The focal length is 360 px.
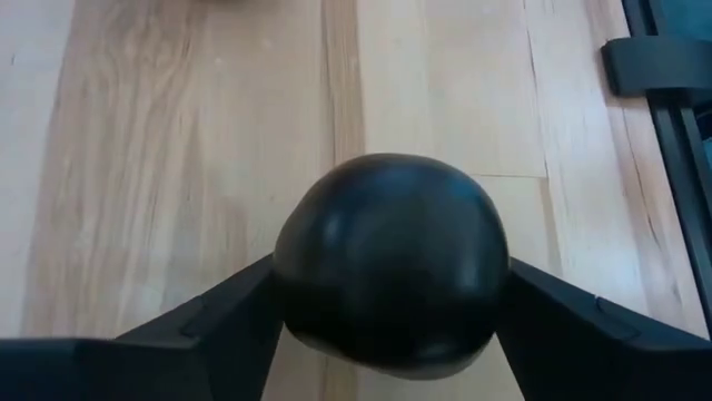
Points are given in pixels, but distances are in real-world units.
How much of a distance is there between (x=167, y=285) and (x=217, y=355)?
0.220 feet

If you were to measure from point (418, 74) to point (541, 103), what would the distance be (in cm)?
5.6

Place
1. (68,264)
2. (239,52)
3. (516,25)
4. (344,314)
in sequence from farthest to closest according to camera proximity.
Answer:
1. (516,25)
2. (239,52)
3. (68,264)
4. (344,314)

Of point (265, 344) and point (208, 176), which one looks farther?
point (208, 176)

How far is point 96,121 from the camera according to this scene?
125mm

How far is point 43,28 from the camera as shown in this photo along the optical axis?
13.0 cm

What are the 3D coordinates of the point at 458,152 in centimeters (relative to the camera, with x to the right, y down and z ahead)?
(4.0, -2.1, 14.5)

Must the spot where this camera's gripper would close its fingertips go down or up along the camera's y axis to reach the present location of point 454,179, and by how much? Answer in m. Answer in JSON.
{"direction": "up", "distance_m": 0.025}

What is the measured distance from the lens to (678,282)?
0.482 ft

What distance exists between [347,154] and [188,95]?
0.206 feet

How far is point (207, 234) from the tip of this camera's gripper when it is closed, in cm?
6.3

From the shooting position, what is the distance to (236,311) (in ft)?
0.223

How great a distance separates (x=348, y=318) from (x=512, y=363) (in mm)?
45

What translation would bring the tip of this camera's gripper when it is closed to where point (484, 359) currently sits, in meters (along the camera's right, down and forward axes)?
(0.034, 0.035, 0.017)

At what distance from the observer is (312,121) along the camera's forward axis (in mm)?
138

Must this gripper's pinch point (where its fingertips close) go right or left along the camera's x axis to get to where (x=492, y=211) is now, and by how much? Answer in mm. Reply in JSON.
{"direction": "right", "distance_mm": 22}

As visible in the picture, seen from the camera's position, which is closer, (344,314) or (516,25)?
(344,314)

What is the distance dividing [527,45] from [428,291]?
14.3 cm

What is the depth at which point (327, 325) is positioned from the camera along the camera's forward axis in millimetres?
78

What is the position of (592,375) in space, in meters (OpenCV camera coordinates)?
(0.041, 0.030, 0.063)

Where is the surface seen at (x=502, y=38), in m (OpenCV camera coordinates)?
(0.066, -0.076, 0.163)

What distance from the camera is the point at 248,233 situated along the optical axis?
0.124m

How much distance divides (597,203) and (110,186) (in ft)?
0.612

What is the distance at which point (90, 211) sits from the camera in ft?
0.387

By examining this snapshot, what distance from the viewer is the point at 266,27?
0.145 meters

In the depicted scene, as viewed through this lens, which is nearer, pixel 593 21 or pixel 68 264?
pixel 68 264

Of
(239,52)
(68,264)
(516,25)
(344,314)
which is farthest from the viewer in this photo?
(516,25)
